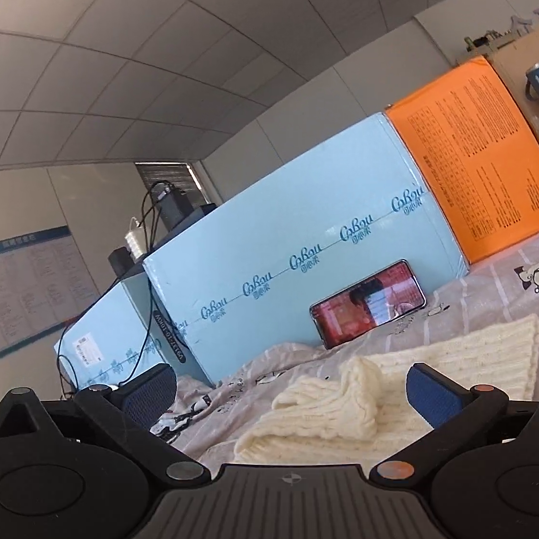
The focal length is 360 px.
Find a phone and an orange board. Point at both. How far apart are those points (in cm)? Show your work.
Phone: at (368, 309), depth ≈ 50.1 cm
Orange board: at (479, 163), depth ≈ 47.5 cm
Gap in the image plane ≈ 28.4 cm
Depth gap = 50.1 - 47.5 = 2.6 cm
Total distance = √(gap in the image plane² + depth gap²) = √(28.4² + 2.6²) = 28.5 cm
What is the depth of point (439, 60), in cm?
318.2
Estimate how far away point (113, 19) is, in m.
1.524
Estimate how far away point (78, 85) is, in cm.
188.8
